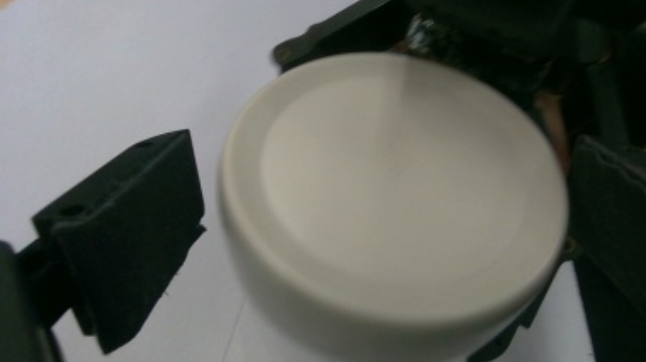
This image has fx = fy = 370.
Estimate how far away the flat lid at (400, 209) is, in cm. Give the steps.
True size ~ 7.1 cm
Edge pixels: (223, 209), (566, 209)
Size in pixels = 566 - 223 = 343 px
Depth = focal length * true size / size in pixels = 370 * 7.1 / 343 = 7.7 cm
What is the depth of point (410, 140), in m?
0.088
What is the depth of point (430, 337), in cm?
6.4
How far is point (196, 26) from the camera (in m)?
0.367
